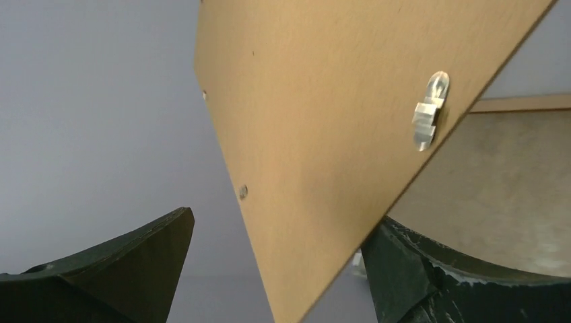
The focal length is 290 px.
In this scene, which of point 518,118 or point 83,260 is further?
point 518,118

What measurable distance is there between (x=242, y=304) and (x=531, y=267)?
475 millimetres

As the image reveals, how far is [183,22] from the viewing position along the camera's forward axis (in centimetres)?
51.9

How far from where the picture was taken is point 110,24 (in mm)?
499

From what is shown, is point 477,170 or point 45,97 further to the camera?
point 45,97

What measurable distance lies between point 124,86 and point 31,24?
16.3 centimetres

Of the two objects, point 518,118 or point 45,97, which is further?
point 45,97

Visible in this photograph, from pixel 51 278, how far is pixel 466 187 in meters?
0.483

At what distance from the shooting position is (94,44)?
50.0 cm

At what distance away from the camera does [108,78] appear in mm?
514

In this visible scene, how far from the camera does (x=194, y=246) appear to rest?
0.619 meters

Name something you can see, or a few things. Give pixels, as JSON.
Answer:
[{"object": "metal turn clip", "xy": [429, 111]}]

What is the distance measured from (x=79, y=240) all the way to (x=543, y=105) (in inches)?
30.77

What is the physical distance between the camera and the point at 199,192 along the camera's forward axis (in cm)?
59.6

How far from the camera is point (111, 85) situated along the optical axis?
20.37 inches

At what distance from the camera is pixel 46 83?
0.499 meters

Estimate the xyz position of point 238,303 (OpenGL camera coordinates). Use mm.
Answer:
(-103, -278, -573)

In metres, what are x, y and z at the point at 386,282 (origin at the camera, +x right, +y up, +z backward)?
(0.036, -0.044, -0.108)
